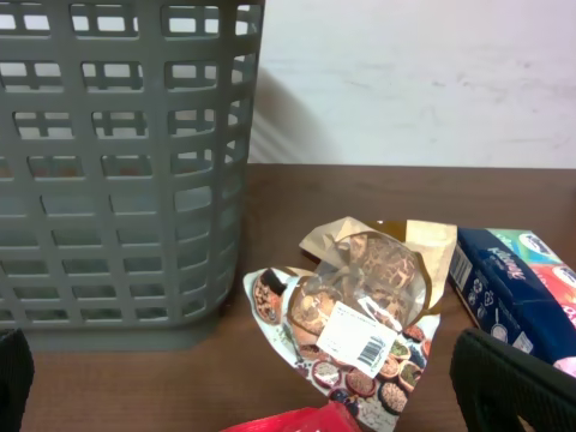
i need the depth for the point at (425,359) 28.2 centimetres
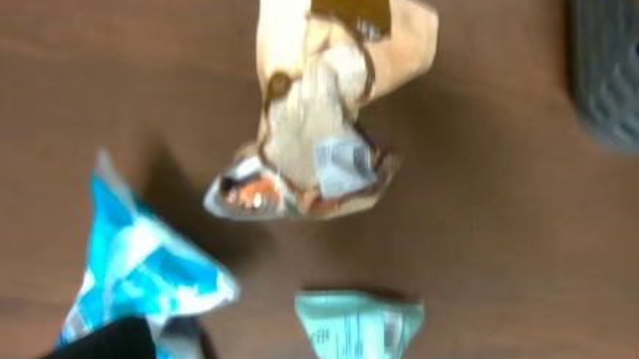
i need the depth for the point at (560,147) 35.7 centimetres
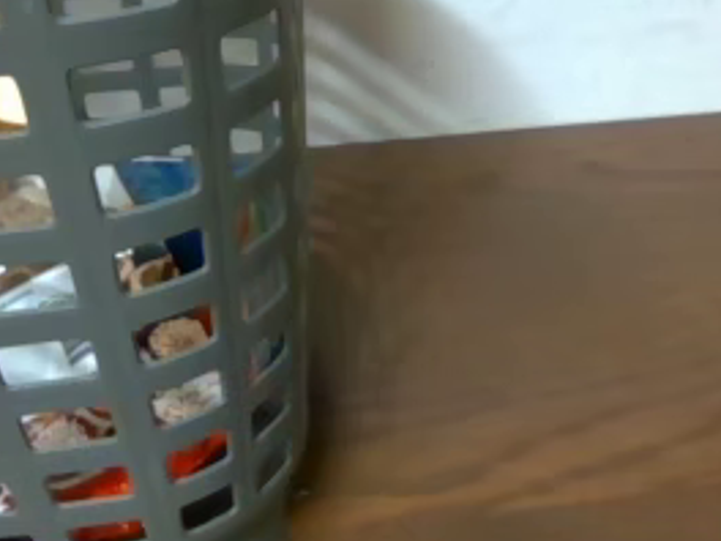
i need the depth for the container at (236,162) 22.7 centimetres
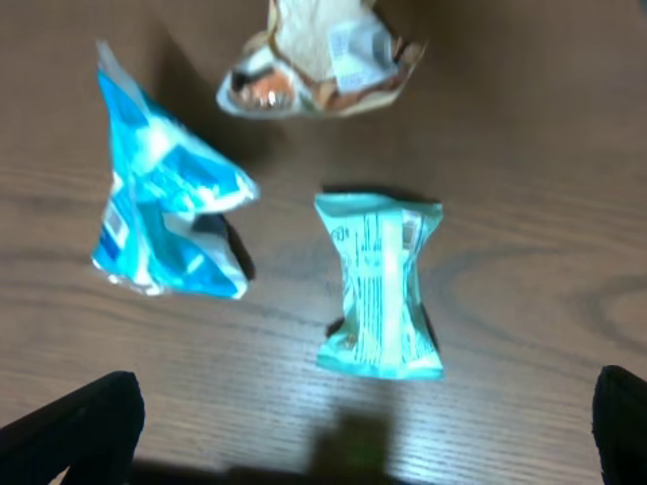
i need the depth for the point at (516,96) 29.6 centimetres
